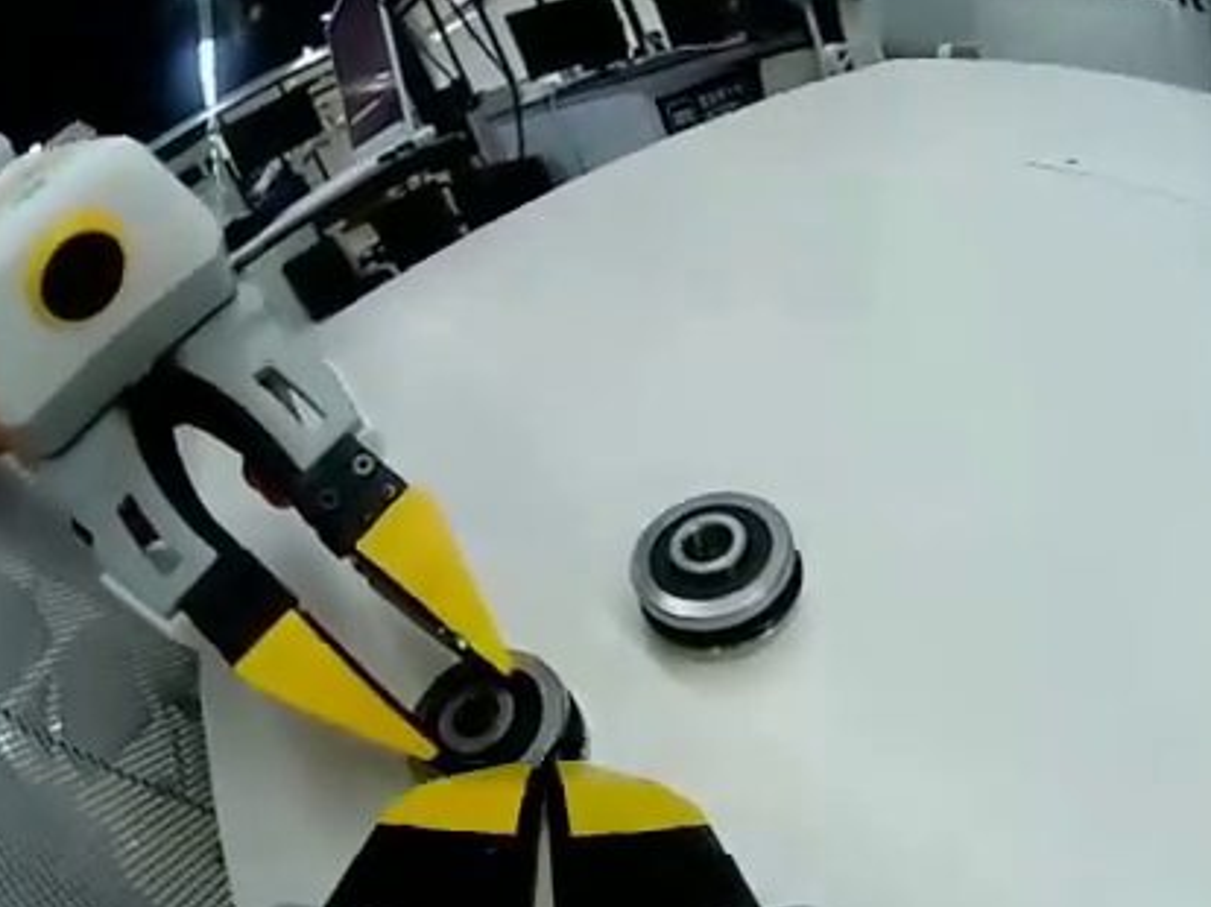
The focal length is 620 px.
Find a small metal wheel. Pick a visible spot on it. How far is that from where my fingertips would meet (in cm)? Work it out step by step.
Where the fingertips would meet: pixel (542, 755), depth ~ 12.5 cm
Small metal wheel: pixel (715, 566), depth ~ 14.1 cm
Forward = object depth - fingertip depth = 14.1 - 12.5 = 1.6 cm
Right of the fingertips ~ 4.1 cm
Down from the fingertips ~ -4.0 cm
Total distance = sqrt(forward**2 + right**2 + down**2) = sqrt(1.6**2 + 4.1**2 + (-4.0)**2) = 5.9 cm
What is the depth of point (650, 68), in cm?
176.8
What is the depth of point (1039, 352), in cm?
16.6
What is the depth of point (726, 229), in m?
0.36
